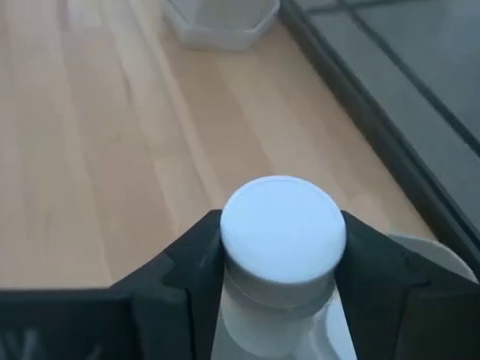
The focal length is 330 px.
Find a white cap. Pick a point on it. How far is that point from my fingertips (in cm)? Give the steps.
Where the fingertips would meet: pixel (274, 235), depth ≈ 10.9 cm
White cap: pixel (282, 226), depth ≈ 9.7 cm
Forward = object depth − fingertip depth = 9.7 − 10.9 = -1.2 cm
Right of the fingertips ≈ 0.1 cm
Down from the fingertips ≈ -0.5 cm
Straight-line distance = √(forward² + right² + down²) = √((-1.2)² + 0.1² + (-0.5)²) = 1.3 cm
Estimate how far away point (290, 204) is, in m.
0.101
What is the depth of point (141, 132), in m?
0.279
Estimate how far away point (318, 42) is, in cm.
34.8
